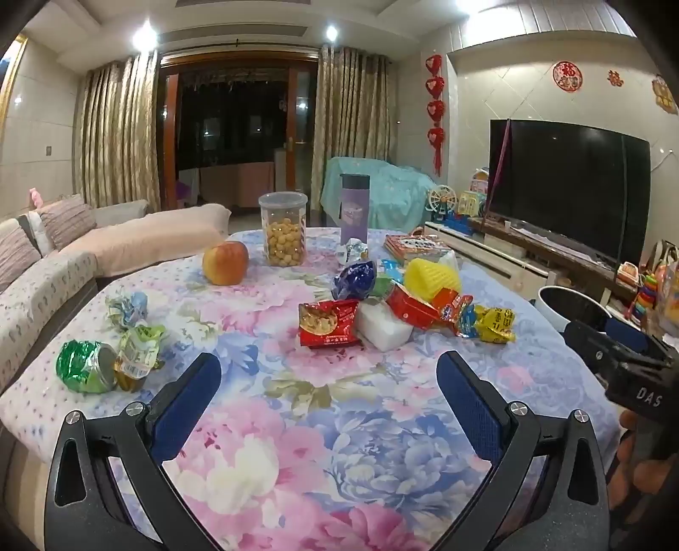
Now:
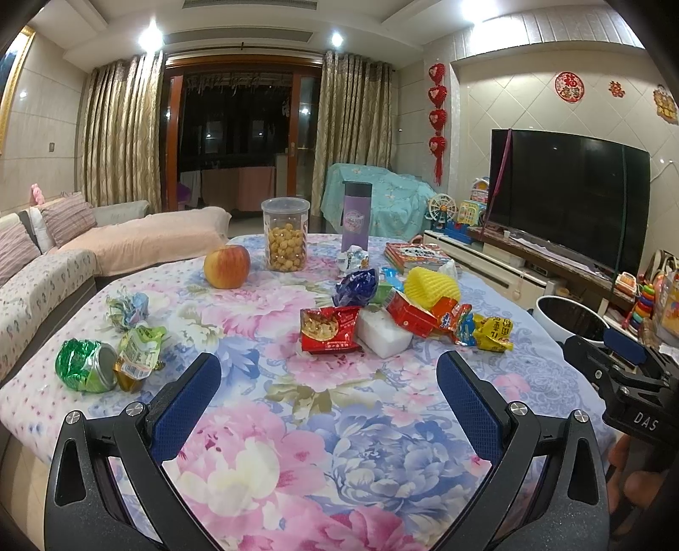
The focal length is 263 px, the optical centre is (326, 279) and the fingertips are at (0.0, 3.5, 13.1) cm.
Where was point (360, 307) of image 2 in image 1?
[359, 301]
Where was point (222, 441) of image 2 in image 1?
[221, 438]
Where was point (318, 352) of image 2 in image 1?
[317, 346]
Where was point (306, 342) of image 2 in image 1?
[305, 336]
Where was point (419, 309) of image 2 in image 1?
[419, 301]
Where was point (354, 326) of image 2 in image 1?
[353, 320]
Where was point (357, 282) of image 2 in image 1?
[355, 275]
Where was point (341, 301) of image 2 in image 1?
[340, 294]
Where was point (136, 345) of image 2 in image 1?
[135, 344]
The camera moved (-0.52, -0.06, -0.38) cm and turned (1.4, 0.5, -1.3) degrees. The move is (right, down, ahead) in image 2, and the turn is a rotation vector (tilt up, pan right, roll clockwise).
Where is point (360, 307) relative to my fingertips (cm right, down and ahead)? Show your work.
In image 1: (359, 301)
Lens distortion: small
With the camera's turn undone = (359, 301) rotated by (-1.4, -0.5, 1.3) degrees = (356, 308)
Shift in x = 356 − 360 = -4 px, too small to triangulate
Depth ≈ 31.8 cm
Right of the camera = (x − centre x) × depth ÷ focal length = (360 − 326) × 31.8 ÷ 263 = 4.1 cm
Down from the camera = (y − centre y) × depth ÷ focal length = (307 − 279) × 31.8 ÷ 263 = 3.4 cm
From the fingertips = (right, down, depth) − fingertips = (4.1, 3.4, 31.8) − (0.0, 3.5, 13.1) = (4.1, -0.1, 18.7) cm
Between the fingers? no
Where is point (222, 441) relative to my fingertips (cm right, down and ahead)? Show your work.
In image 1: (221, 438)
Lens distortion: too large to triangulate
Depth ≈ 18.2 cm
Right of the camera ≈ -9.0 cm
Down from the camera ≈ 14.0 cm
From the fingertips = (right, down, depth) − fingertips = (-9.0, 14.0, 18.2) − (0.0, 3.5, 13.1) = (-9.0, 10.5, 5.1) cm
Between the fingers? no
